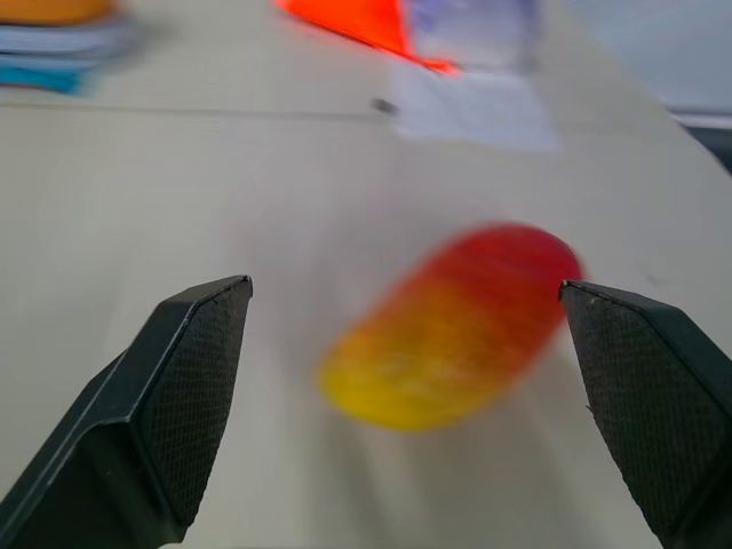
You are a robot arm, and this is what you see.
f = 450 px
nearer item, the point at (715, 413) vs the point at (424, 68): point at (715, 413)
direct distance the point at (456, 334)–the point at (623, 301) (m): 0.060
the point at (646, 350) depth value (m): 0.072
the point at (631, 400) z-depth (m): 0.075
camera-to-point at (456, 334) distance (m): 0.136
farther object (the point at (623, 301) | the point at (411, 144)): point at (411, 144)
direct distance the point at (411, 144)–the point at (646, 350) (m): 0.241
